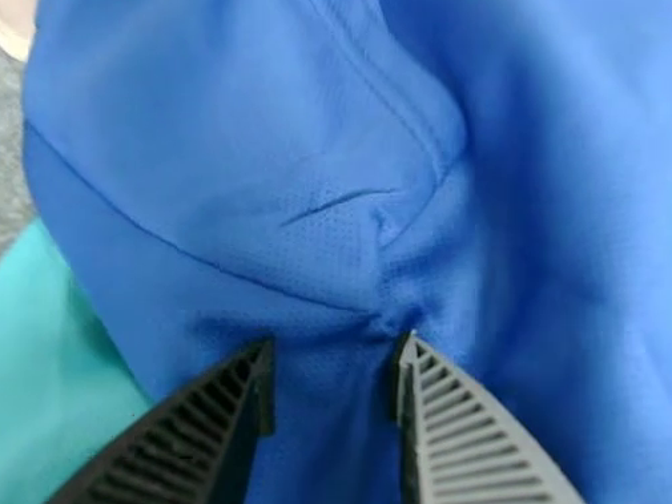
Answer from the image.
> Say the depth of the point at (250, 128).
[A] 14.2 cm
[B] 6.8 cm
[A]
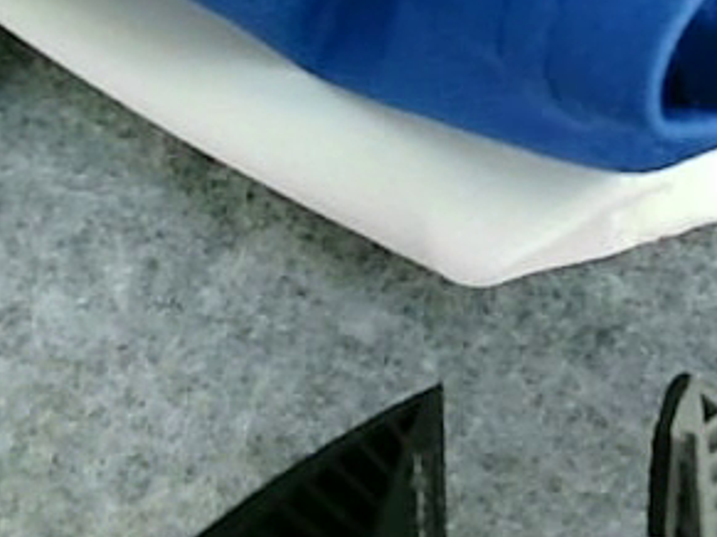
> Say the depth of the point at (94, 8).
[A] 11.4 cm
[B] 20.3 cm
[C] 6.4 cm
[A]
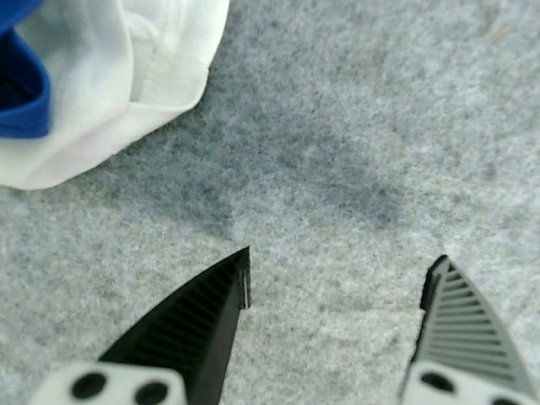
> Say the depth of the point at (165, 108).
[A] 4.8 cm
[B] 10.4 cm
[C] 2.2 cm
[B]
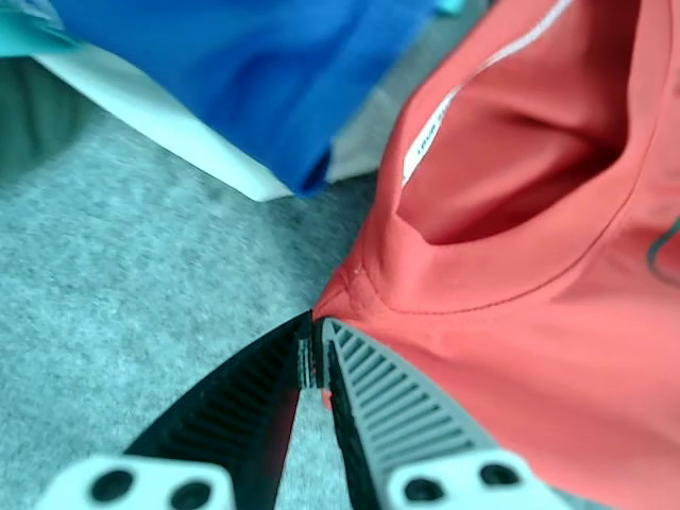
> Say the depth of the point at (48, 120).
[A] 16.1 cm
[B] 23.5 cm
[A]
